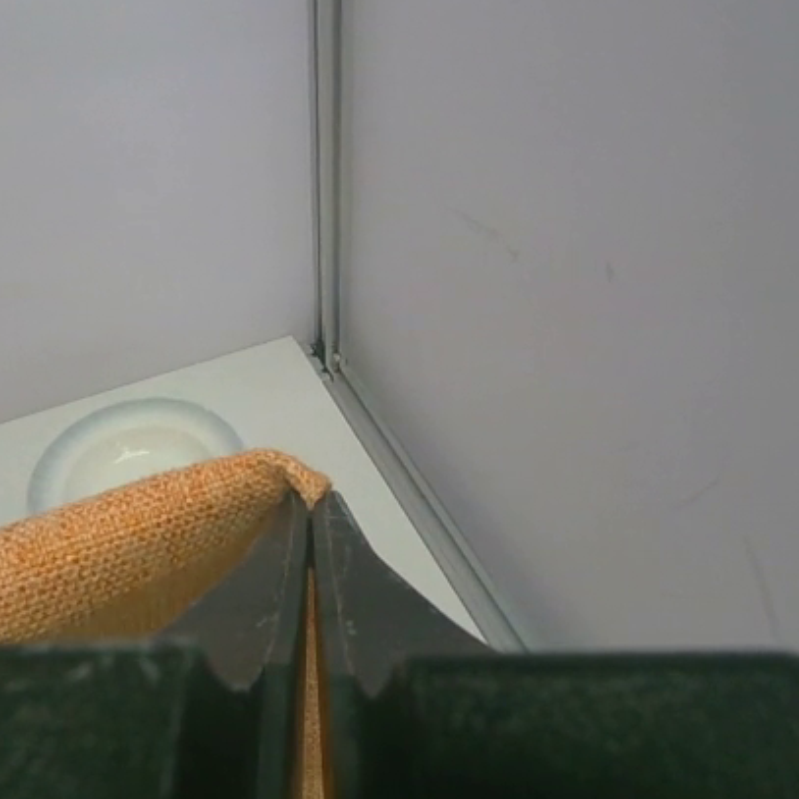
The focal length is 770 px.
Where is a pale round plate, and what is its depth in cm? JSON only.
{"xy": [124, 442], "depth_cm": 77.1}
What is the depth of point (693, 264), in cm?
39.6
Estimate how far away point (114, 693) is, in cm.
3.3
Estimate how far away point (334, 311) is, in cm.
87.9
